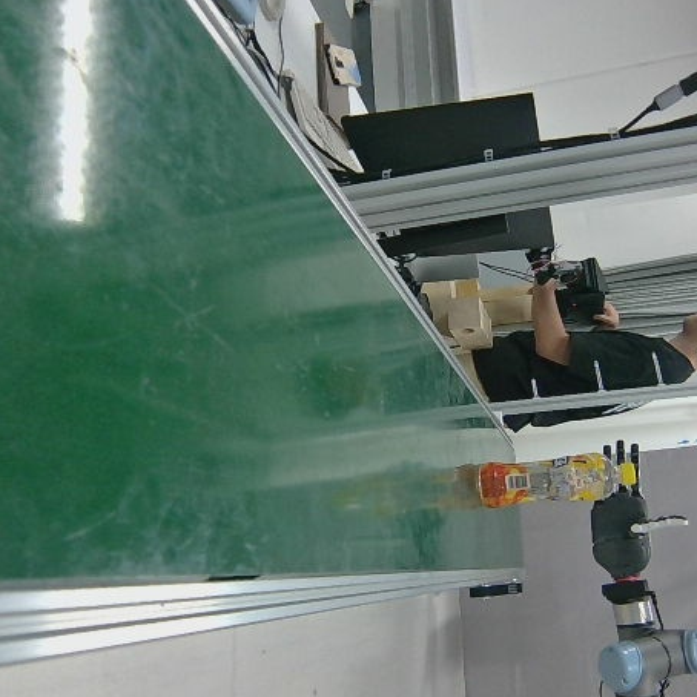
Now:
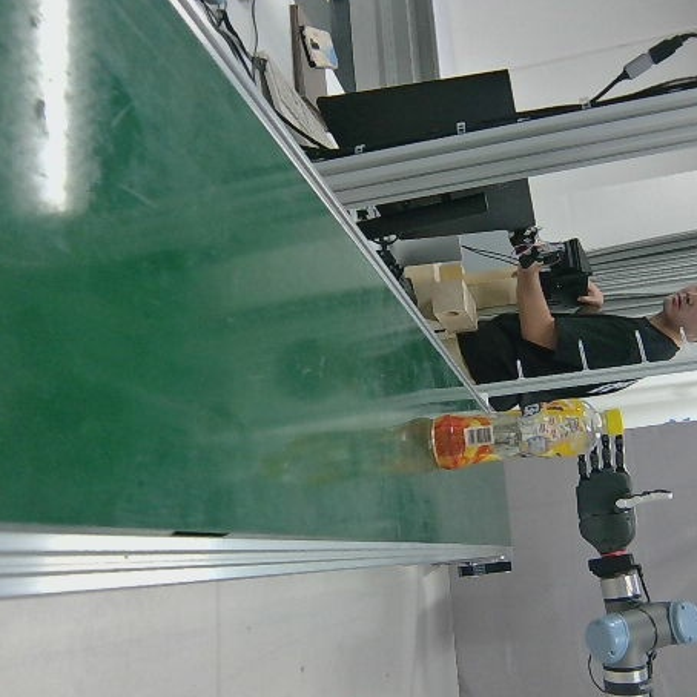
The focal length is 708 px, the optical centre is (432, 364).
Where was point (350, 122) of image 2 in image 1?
[375, 144]
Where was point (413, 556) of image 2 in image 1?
[432, 585]
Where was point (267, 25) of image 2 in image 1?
[293, 43]
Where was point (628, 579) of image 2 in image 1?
[642, 606]
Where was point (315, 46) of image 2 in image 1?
[339, 64]
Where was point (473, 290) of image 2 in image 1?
[489, 307]
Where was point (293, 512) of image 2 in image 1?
[320, 548]
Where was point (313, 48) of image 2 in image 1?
[338, 66]
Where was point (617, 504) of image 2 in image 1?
[632, 529]
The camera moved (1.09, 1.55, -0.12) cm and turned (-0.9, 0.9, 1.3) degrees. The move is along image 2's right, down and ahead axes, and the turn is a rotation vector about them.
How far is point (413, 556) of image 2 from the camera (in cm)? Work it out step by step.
In image 1: (432, 585)
Lens distortion: small
Corrected for the turn = (432, 585) rotated by (0.9, -0.9, -1.3) degrees = (426, 573)
Disparity in y = 573 − 556 = 17 px
Pixels from centre = 573 − 364 = 209 px
Depth = (focal length × move down − pixels from centre × move ahead) ÷ disparity = (708 × 1.55 − 209 × (-0.12)) ÷ 17 = (1097.4 − (-25.08)) ÷ 17 = 1122.48 ÷ 17 = 66.0 cm
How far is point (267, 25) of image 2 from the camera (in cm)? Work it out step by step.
In image 1: (293, 43)
Lens distortion: small
Corrected for the turn = (293, 43) rotated by (0.9, -0.9, -1.3) degrees = (273, 32)
Disparity in y = 32 − 25 = 7 px, too small to triangulate
Depth ≈ 125.3 cm
